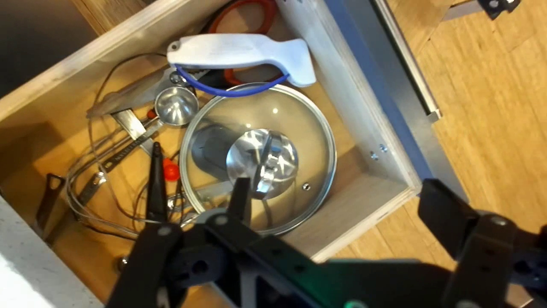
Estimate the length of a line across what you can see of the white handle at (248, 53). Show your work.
Real size ≈ 13.5 cm
Endpoints: (174, 41), (312, 65)
Size in the image = sqrt((312 - 174)^2 + (65 - 41)^2) = 140 px
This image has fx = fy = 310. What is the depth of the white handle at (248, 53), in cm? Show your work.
Distance = focal length * real size / size in the image = 310 * 13.5 / 140 = 29.9 cm
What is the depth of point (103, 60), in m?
0.248
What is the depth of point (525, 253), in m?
0.110
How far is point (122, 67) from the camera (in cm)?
30.7
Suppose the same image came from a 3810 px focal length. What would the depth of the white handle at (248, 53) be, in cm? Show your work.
Distance = focal length * real size / size in the image = 3810 * 13.5 / 140 = 367.4 cm
